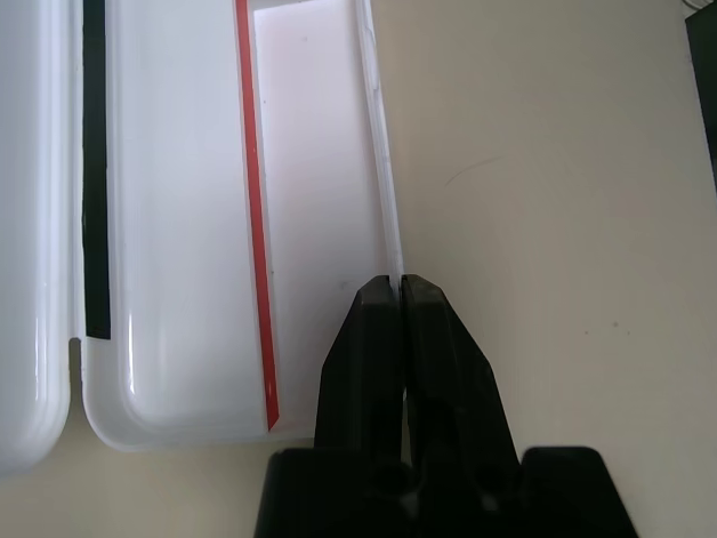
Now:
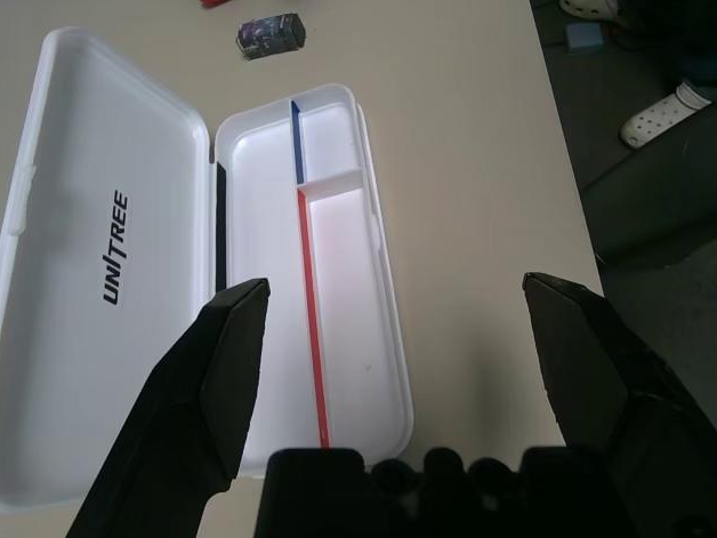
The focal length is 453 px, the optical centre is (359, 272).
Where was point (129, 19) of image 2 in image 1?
out of view
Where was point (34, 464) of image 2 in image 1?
out of view
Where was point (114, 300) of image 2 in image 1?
out of view
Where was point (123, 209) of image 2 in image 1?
out of view
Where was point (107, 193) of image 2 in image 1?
out of view
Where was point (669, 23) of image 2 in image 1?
out of view
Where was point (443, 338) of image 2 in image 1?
[470, 238]
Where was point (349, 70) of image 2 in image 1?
out of view
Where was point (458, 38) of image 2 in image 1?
out of view
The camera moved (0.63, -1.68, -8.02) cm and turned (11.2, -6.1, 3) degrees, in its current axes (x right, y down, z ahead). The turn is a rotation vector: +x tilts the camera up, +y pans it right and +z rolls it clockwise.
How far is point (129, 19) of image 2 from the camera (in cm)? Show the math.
Same point in image 1: out of view, so can't triangulate
Depth by eye ≈ 33.8 cm
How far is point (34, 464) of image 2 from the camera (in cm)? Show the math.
Same point in image 1: out of view, so can't triangulate
Depth by eye ≈ 13.8 cm
